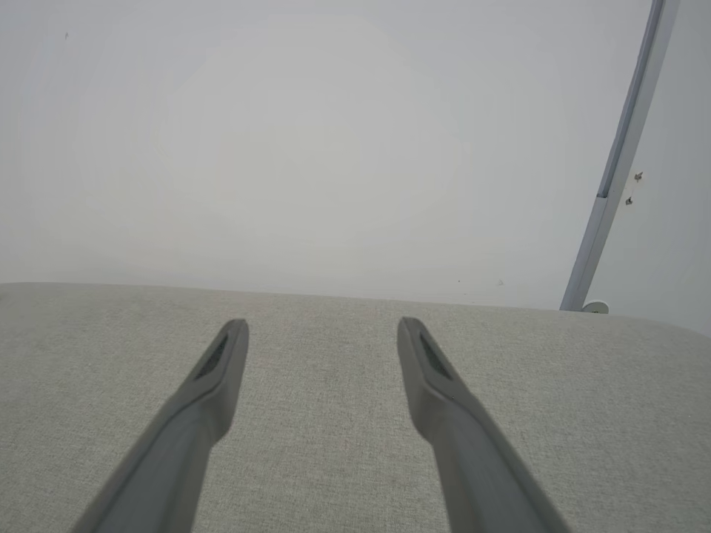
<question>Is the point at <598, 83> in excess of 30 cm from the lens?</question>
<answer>yep</answer>
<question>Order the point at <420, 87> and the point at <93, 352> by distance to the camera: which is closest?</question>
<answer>the point at <93, 352></answer>
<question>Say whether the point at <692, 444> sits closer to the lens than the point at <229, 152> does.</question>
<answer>yep</answer>
